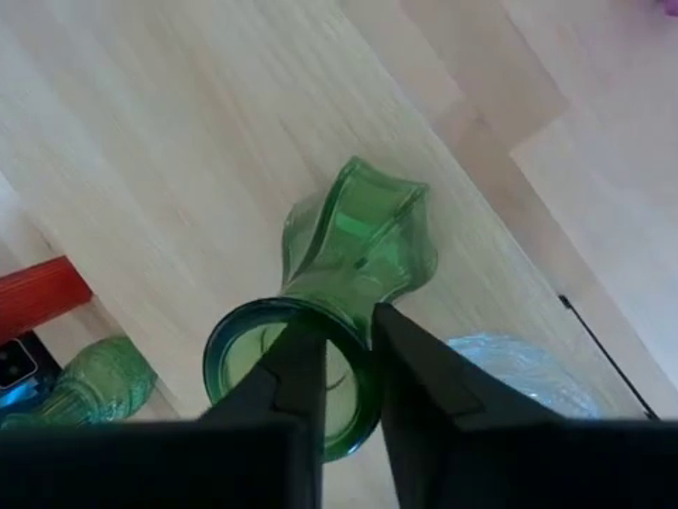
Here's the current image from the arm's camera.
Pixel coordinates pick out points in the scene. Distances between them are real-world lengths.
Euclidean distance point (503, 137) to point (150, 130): 23 centimeters
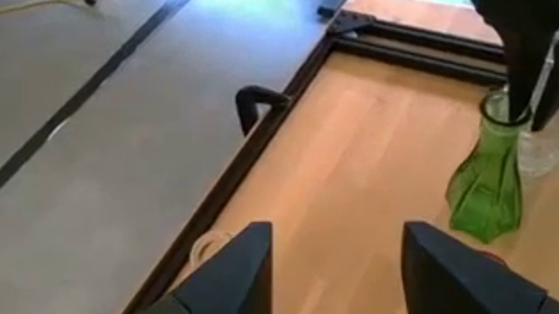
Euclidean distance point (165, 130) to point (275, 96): 132 centimeters
